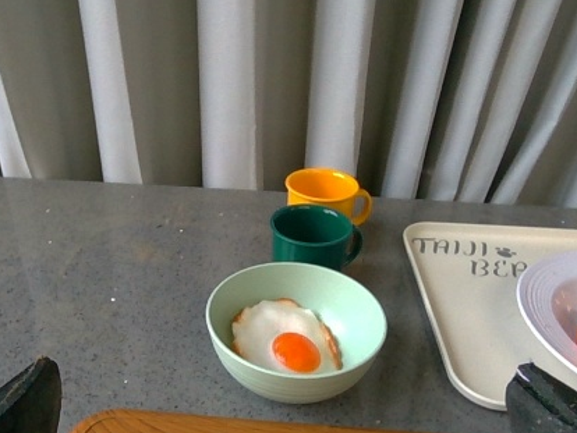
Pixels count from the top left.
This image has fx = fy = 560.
Input: Depth reading at the spot at pixel (41, 393)?
Output: 8.4 centimeters.
Input: Determine whether the spot at pixel (141, 352) is positioned at a distance of less than 90 centimeters from the camera.
Output: Yes.
Input: How far into the scene is the spot at pixel (576, 327), counting from the camera?
Output: 49.1 centimeters.
